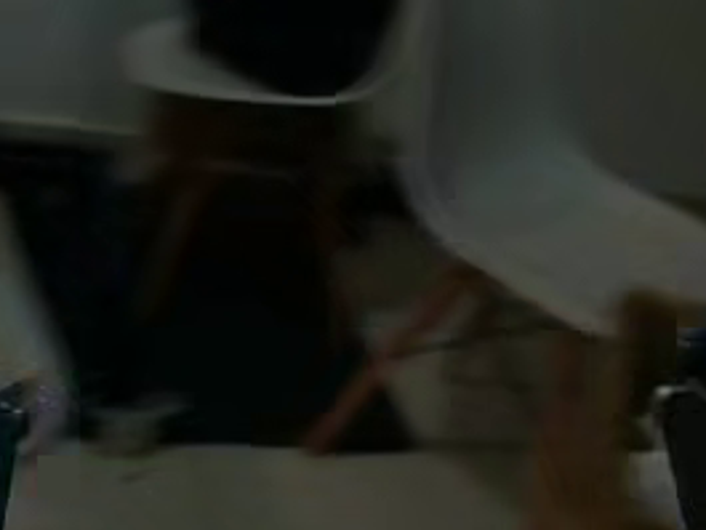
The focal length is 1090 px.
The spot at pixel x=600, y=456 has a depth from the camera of 29.1 inches.
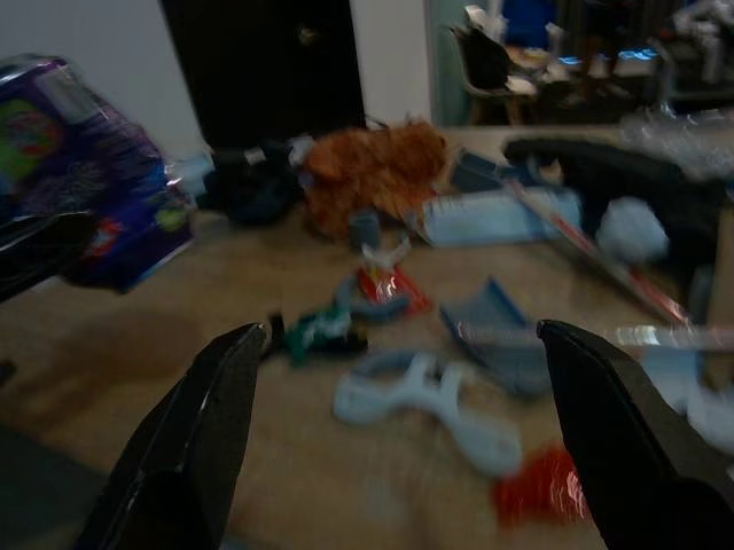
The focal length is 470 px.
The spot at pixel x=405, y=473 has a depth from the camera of 9.7 inches.
